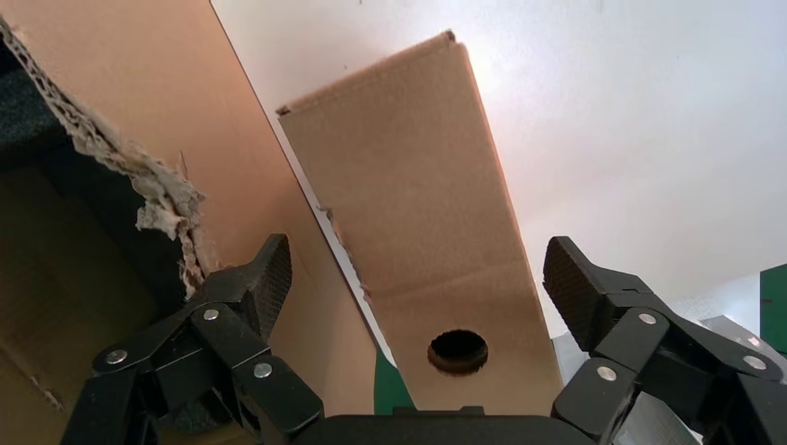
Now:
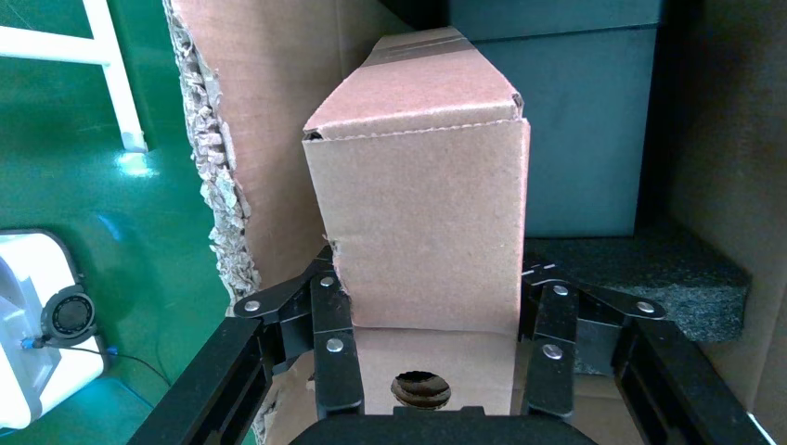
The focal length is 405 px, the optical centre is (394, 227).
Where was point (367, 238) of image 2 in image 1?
moved
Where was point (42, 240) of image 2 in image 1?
out of view
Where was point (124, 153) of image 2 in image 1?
out of view
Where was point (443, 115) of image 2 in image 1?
moved
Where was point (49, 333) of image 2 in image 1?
out of view
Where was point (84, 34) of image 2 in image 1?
out of view
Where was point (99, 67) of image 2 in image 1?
out of view
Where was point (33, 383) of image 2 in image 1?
out of view
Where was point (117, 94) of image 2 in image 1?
out of view
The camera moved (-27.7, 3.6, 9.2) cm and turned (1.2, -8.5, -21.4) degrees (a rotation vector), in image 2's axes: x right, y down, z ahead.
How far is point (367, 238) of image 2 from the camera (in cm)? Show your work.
In image 1: it moved, so can't triangulate
Estimated depth ~ 12.0 cm
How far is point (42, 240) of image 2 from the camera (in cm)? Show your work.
In image 1: out of view, so can't triangulate
Estimated depth ~ 136.4 cm
